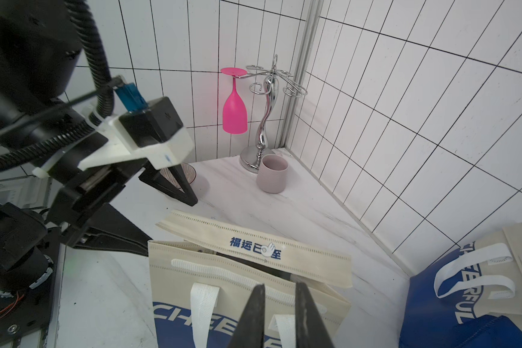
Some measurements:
the bag at [207, 273] less than 7 centimetres from the end effector fingertips
Options: Yes | No
Answer: No
